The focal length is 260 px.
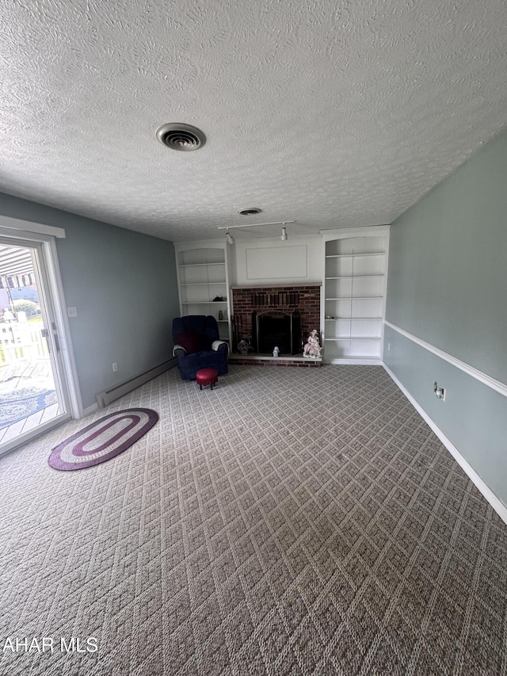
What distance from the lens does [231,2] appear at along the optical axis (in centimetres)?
81

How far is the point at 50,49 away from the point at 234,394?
321 cm

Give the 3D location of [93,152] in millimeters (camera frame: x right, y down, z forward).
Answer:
(-1017, -1176, 1648)

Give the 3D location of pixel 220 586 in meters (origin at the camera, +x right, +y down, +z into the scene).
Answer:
(-0.16, 1.22, 1.28)

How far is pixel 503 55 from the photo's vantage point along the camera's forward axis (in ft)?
3.37

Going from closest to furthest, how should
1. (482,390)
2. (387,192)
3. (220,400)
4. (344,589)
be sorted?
(344,589), (482,390), (387,192), (220,400)

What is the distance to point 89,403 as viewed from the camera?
3166 mm

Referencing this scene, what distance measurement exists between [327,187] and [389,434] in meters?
2.40

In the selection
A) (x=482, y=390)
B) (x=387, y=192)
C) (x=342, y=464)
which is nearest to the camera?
(x=482, y=390)

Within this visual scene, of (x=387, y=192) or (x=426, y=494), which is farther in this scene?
(x=387, y=192)

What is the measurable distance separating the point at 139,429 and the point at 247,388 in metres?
1.51

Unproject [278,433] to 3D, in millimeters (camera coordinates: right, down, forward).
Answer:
(247, 940, 2570)

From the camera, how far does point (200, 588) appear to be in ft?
4.19

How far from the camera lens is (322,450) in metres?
2.27

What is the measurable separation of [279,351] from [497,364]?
11.2ft

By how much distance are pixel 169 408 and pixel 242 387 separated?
3.48 ft

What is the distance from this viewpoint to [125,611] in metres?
1.19

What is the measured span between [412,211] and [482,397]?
7.70 ft

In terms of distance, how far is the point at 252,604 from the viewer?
120 centimetres

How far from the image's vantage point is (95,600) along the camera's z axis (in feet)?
4.08

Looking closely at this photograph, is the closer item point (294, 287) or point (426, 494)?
point (426, 494)

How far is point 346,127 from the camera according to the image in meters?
1.46

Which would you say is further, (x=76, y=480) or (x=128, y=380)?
(x=128, y=380)
